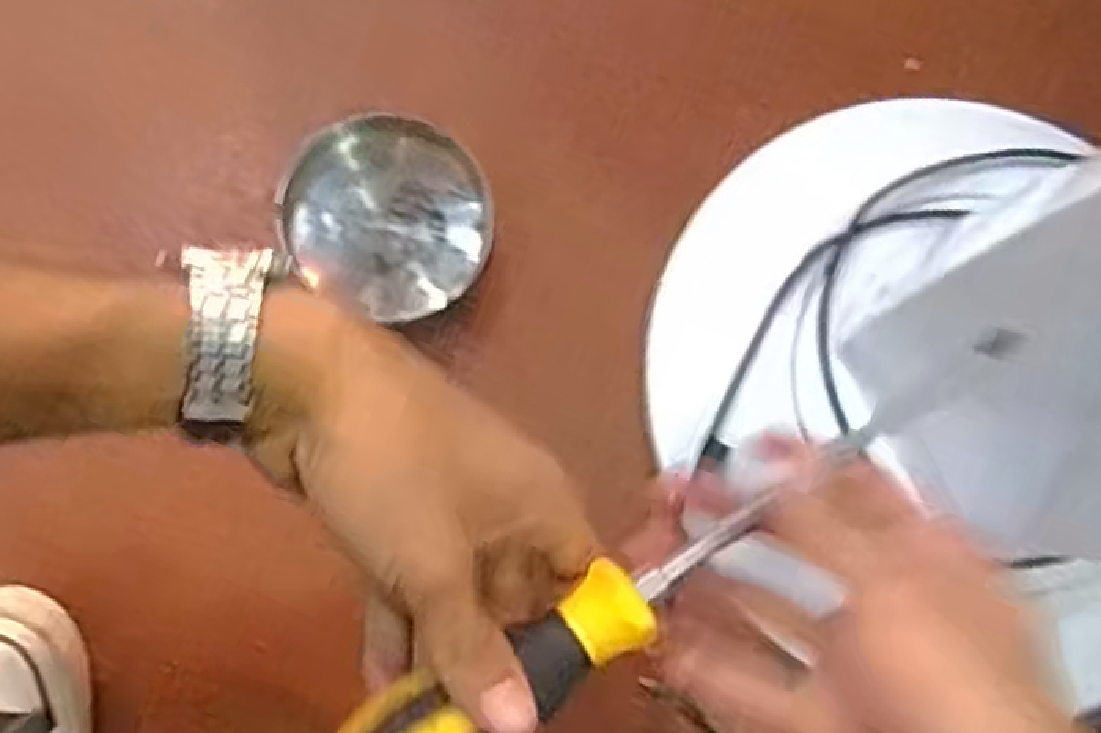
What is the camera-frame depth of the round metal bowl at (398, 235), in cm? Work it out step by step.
Edge pixels: (276, 221), (494, 221)
Physical size across the line of sight ≈ 12.9 cm
Apparent size = 494 - 276 = 218 px
Focal length ≈ 1090 px
Depth = focal length * physical size / apparent size = 1090 * 12.9 / 218 = 64.5 cm
